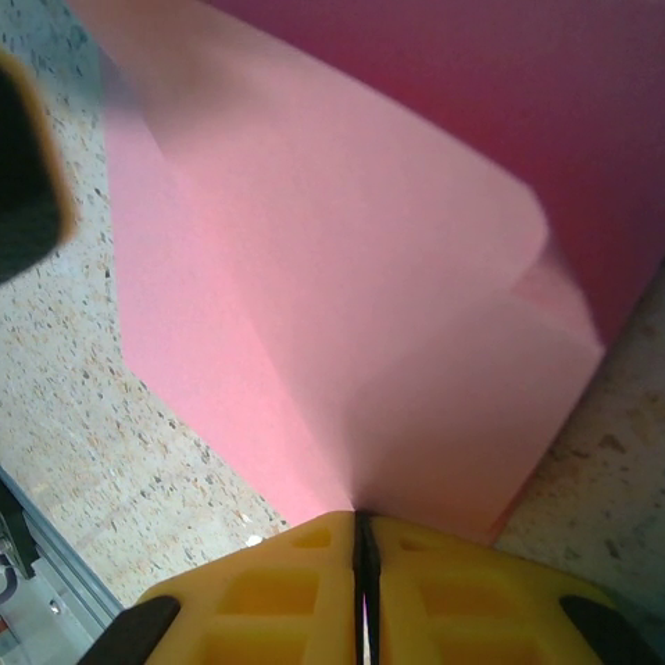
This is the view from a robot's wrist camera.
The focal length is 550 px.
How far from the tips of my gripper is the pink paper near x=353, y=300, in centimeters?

That's about 4.4 cm.

